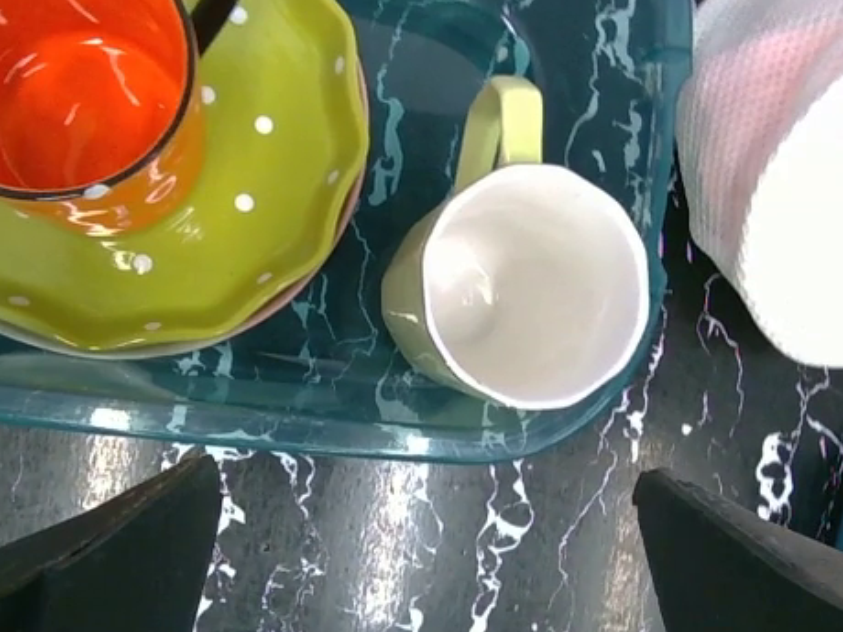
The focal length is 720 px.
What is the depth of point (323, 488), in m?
0.34
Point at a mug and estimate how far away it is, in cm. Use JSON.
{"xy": [523, 277], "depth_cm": 30.8}
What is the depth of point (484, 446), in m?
0.27
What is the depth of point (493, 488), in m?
0.36
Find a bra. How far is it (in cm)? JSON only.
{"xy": [761, 112], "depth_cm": 31.4}
